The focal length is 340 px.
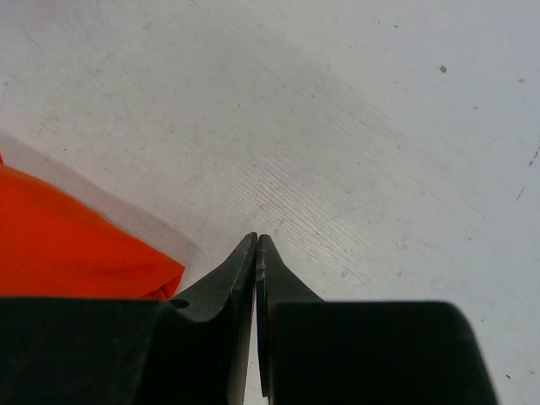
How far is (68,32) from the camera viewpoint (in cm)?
27.2

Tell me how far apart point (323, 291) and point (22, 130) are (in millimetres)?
269

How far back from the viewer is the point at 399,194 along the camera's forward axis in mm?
285

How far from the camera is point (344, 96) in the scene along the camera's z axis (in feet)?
0.94

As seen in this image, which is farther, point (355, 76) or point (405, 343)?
point (355, 76)

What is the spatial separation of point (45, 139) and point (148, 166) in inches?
3.24

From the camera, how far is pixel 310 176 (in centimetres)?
28.0

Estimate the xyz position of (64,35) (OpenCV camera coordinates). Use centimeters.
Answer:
(-16.4, -13.4, 27.2)

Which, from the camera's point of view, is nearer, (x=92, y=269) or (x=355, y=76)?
(x=92, y=269)

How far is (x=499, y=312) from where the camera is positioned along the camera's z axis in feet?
0.94

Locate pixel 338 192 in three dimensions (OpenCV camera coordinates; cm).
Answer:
(5.6, -0.8, 28.1)

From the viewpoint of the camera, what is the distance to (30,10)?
271 mm

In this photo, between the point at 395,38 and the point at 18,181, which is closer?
the point at 18,181

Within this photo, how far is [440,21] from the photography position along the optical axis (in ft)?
0.98

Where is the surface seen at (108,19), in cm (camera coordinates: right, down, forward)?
(-13.1, -14.8, 27.6)

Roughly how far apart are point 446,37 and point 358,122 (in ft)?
0.37

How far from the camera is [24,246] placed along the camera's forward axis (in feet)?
0.66

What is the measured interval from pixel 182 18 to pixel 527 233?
1.133 ft

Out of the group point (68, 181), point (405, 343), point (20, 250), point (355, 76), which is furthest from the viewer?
point (355, 76)

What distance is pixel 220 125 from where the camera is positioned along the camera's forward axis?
0.28 m

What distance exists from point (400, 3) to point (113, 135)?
10.59 inches

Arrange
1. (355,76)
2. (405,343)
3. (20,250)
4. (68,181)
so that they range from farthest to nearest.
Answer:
(355,76) > (68,181) > (20,250) > (405,343)

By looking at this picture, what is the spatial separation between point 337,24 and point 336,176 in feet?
0.43
